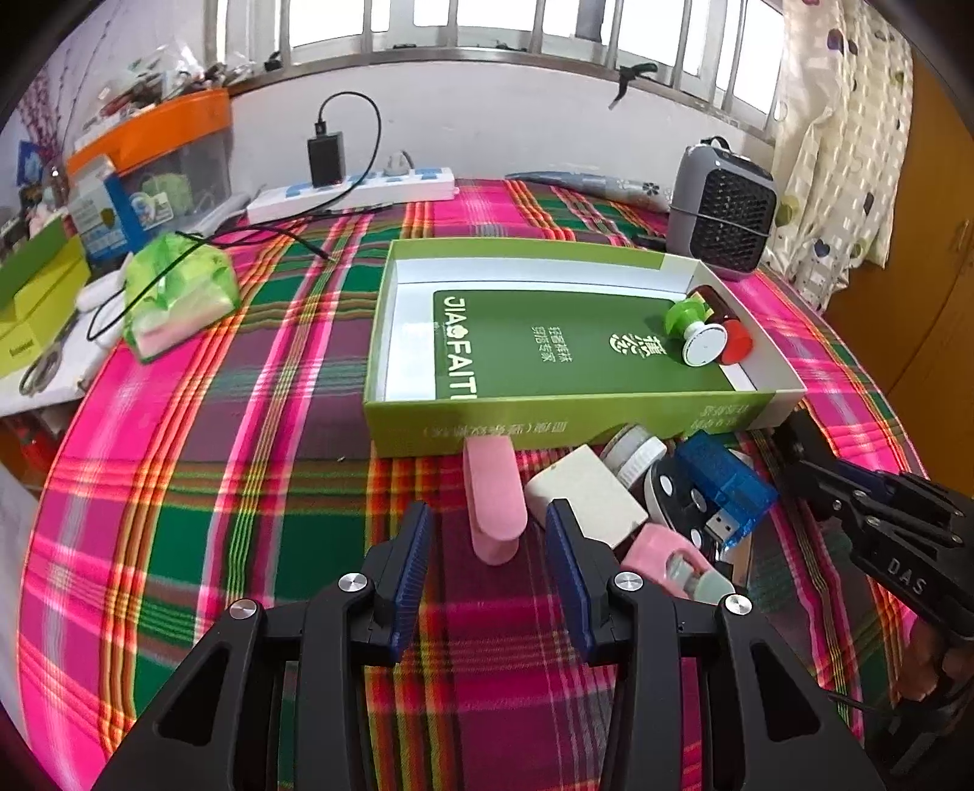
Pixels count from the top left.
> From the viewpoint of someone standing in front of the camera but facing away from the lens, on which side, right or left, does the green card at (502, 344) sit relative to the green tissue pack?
right
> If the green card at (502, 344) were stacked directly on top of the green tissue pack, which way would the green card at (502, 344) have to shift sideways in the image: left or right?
left
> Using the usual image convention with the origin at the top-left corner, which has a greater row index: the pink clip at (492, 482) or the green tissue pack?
the pink clip
